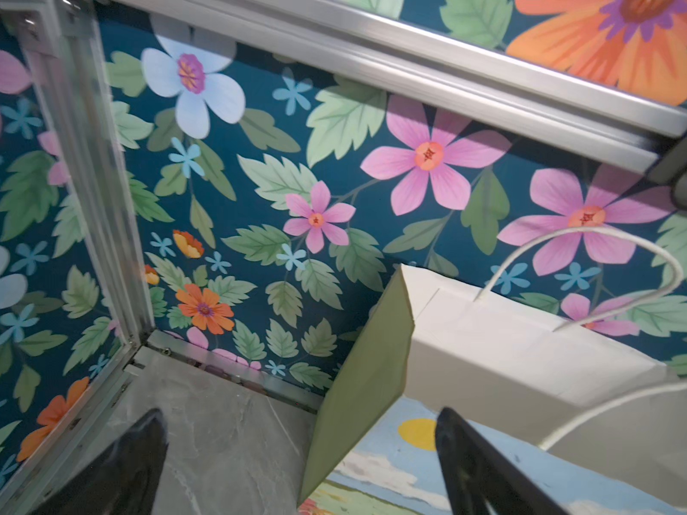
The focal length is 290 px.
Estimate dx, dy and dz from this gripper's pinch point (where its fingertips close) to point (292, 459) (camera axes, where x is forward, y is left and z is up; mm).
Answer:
(259, 52, -184)

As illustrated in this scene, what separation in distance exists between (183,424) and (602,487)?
0.381m

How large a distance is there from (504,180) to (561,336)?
0.128 meters

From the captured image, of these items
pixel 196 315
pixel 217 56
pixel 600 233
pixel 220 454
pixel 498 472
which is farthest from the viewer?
pixel 196 315

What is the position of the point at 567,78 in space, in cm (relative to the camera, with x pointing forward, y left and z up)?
(17.2, -11.6, 8.9)

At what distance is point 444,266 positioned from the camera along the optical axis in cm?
28.5

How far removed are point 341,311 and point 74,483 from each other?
28.5 centimetres

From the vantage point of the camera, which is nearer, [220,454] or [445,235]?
[445,235]

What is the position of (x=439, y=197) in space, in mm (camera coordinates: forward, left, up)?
(244, -74, 45)

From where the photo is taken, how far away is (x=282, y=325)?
364 mm

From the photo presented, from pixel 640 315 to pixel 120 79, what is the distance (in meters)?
0.482

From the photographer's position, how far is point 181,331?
415 mm

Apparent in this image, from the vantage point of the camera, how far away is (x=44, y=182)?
228 millimetres

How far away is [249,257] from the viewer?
309mm

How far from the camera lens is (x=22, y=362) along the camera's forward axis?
25.6 centimetres

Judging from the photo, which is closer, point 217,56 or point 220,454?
point 217,56

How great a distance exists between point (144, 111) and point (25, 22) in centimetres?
8.4

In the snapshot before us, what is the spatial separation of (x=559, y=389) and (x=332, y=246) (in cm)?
24.0

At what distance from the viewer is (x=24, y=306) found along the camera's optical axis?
0.800ft

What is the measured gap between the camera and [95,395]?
0.337 m

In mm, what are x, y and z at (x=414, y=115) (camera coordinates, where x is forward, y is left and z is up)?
(213, -48, 94)

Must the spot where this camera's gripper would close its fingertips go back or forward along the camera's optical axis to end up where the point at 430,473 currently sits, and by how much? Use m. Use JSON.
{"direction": "forward", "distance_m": 0.108}

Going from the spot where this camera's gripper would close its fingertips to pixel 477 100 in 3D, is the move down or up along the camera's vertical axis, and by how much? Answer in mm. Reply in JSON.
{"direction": "up", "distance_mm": 137}

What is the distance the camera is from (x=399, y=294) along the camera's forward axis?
0.225 m

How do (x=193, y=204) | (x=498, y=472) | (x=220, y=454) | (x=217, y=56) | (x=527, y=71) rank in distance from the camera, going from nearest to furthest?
(x=498, y=472), (x=527, y=71), (x=217, y=56), (x=193, y=204), (x=220, y=454)

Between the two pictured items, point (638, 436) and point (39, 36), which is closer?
point (39, 36)

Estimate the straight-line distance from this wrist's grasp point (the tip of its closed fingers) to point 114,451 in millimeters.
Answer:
52
